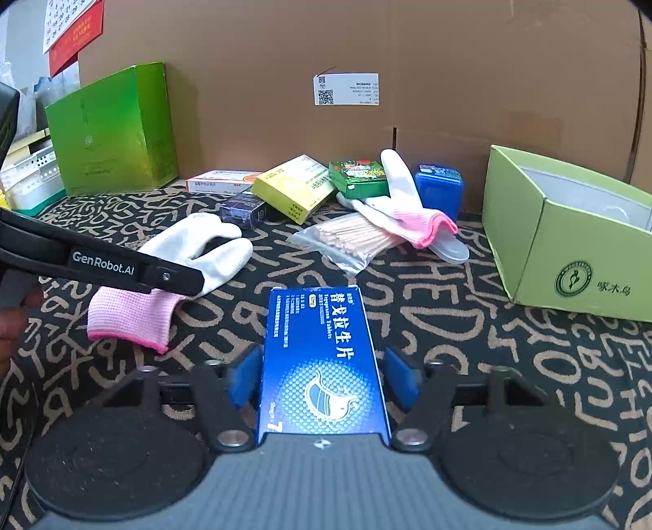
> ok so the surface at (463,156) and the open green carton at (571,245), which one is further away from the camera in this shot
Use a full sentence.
Comparing how far the surface at (463,156) and the open green carton at (571,245) are from the camera, the farther is the surface at (463,156).
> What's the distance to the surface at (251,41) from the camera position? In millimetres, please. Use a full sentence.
The estimated depth of the surface at (251,41) from the camera is 299 mm.
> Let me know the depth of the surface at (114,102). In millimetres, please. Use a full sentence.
From where the picture was taken, the surface at (114,102) is about 319 mm away.
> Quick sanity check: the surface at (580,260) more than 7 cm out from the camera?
Yes.
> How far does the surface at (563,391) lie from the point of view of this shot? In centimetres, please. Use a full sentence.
The estimated depth of the surface at (563,391) from the camera is 13.5 cm.
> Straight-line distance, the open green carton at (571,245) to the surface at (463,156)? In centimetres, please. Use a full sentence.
In the real scene, the open green carton at (571,245) and the surface at (463,156) are separated by 19.7 cm, point to point.
